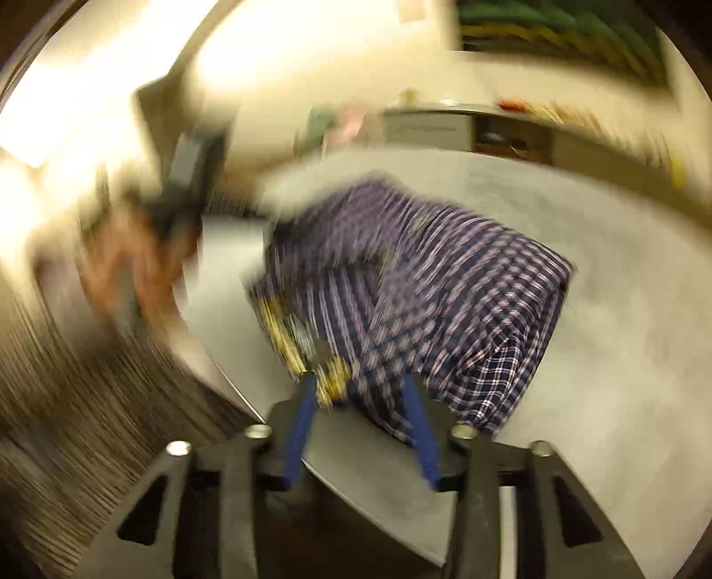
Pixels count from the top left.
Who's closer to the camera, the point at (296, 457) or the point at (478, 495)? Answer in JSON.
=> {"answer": "point at (478, 495)"}
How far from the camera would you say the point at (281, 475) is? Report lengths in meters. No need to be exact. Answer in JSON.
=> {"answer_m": 0.06}
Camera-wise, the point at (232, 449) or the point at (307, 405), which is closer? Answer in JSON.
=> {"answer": "point at (232, 449)"}
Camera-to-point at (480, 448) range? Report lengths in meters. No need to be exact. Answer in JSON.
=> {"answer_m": 0.06}
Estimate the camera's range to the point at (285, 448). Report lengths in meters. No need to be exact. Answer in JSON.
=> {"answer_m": 0.07}
